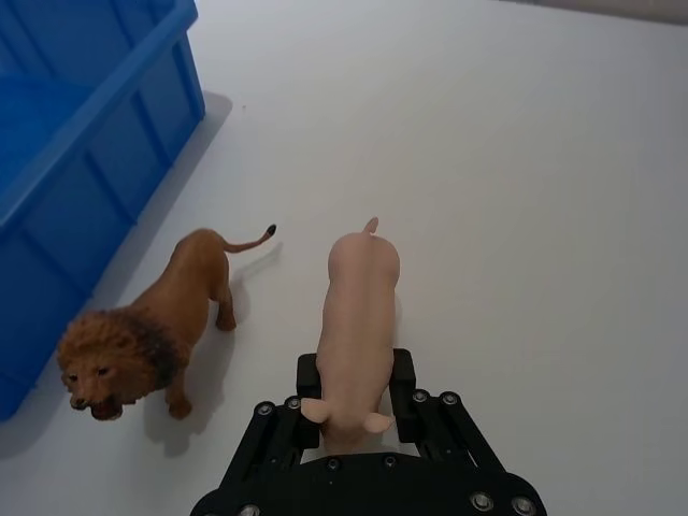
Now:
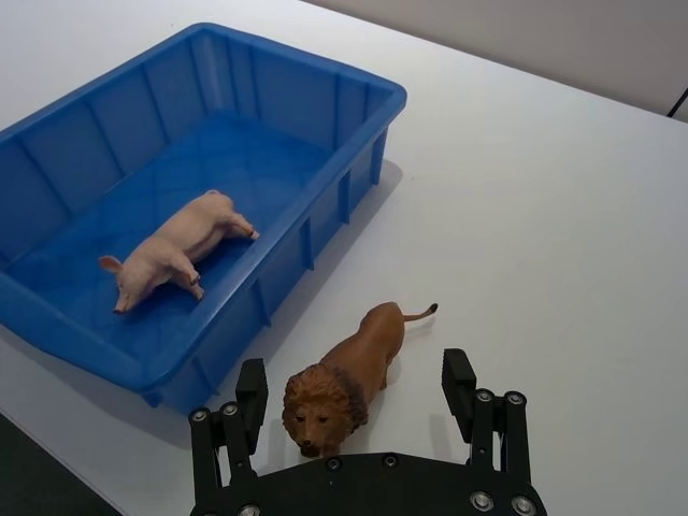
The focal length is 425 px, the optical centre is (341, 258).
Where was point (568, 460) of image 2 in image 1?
[435, 346]
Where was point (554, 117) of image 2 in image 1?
[386, 19]
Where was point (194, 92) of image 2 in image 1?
out of view
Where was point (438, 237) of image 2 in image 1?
[277, 160]
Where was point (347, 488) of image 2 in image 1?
on the gripper
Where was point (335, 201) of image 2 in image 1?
[141, 141]
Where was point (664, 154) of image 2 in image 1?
[496, 35]
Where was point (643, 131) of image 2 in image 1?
[473, 18]
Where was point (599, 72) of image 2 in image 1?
out of view
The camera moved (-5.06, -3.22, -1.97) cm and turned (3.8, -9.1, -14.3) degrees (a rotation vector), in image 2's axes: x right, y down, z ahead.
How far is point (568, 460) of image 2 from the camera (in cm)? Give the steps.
Match in image 1: (435, 346)
Lens distortion: small
Without the rotation = (435, 346) rotated by (-3.8, 9.1, 14.3) degrees = (480, 411)
Disparity in x = 480 - 568 = -88 px
Pixels from centre = 480 - 341 = 139 px
Depth = (focal length · move right - pixels from centre · move ahead) / disparity = (425 · (-5.06) - 139 · (-1.97)) / (-88) = (-2150.5 - (-273.83)) / (-88) = -1876.67 / (-88) = 21.3 cm
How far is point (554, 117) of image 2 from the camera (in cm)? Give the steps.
Match in image 1: (386, 19)
Lens distortion: small
Without the rotation = (386, 19) rotated by (-3.8, 9.1, 14.3) degrees = (508, 73)
Disparity in x = 508 - 554 = -46 px
Pixels from centre = 508 - 341 = 167 px
Depth = (focal length · move right - pixels from centre · move ahead) / disparity = (425 · (-5.06) - 167 · (-1.97)) / (-46) = (-2150.5 - (-328.99)) / (-46) = -1821.51 / (-46) = 39.6 cm
